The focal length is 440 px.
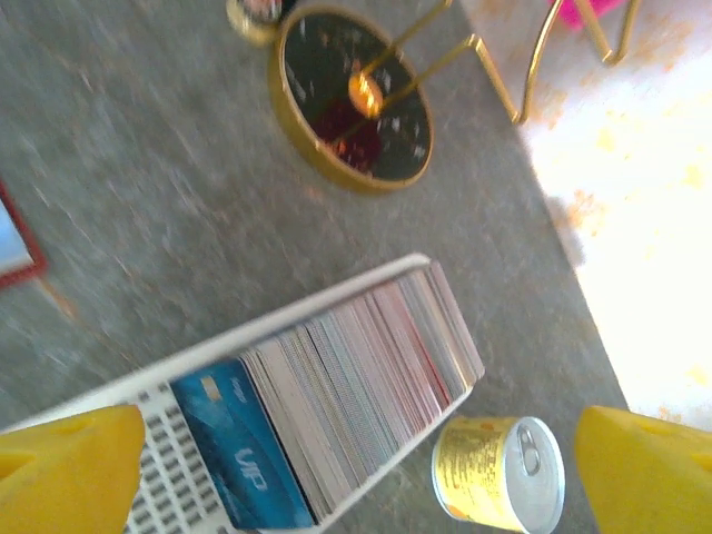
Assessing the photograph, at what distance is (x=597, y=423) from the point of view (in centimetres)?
8.2

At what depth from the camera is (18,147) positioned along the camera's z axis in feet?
0.682

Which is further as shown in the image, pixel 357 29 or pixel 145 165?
pixel 357 29

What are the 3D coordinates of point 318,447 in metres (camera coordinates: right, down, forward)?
(-0.020, 0.087, 0.204)

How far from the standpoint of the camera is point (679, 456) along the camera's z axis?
0.069 m

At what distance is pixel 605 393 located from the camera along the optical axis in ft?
1.714

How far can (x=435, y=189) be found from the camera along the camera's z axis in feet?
1.336

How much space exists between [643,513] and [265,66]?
0.328 meters

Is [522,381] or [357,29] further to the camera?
[522,381]

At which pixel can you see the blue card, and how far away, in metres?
(239, 445), 0.206 metres

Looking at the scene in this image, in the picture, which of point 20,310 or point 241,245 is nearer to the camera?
point 20,310

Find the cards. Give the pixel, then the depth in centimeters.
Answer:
(367, 356), 23.7 centimeters

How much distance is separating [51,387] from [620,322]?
22.63 inches

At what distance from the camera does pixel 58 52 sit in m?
0.230

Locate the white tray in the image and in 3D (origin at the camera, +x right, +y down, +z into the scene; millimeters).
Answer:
(323,298), at (-21, 20, 250)

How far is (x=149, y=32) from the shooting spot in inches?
10.43

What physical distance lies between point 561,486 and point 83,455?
33.3cm

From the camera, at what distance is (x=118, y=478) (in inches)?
3.17

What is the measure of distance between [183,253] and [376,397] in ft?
0.441

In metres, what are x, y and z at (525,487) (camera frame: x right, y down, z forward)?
(0.110, 0.149, 0.286)
